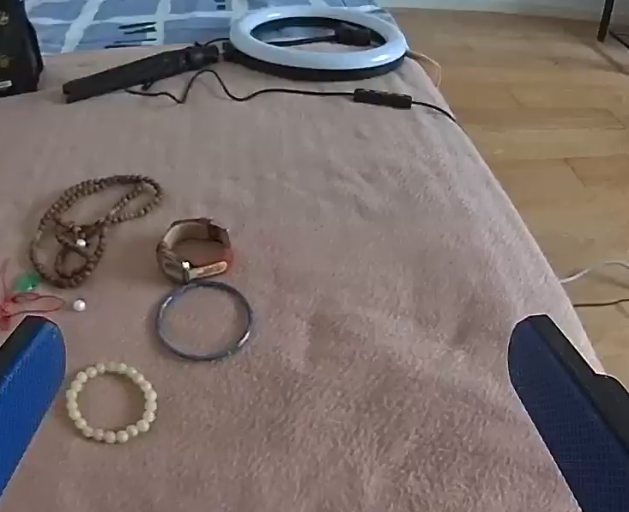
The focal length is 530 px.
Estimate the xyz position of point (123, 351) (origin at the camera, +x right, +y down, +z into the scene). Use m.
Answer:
(-0.130, 0.070, 0.347)

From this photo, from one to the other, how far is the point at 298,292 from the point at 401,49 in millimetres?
432

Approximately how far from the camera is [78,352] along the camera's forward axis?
0.34 meters

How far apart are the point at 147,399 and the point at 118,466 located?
50mm

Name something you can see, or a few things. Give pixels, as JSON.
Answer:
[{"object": "beaded bracelet", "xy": [111, 403]}]

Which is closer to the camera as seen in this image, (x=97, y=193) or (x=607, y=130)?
(x=97, y=193)

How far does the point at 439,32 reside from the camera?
5.295 ft

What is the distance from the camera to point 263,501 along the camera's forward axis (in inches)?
11.16

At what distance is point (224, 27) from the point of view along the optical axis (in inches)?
30.72

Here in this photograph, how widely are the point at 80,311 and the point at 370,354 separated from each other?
21.2 centimetres

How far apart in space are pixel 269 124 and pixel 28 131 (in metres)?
0.28

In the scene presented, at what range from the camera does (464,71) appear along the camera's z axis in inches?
55.20

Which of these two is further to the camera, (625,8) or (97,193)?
(625,8)

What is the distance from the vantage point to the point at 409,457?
307 mm

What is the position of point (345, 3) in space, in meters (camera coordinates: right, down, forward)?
(0.062, -0.467, 0.904)

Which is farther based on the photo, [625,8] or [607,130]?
[625,8]

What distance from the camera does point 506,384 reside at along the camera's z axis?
0.34m

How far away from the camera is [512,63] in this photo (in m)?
1.48
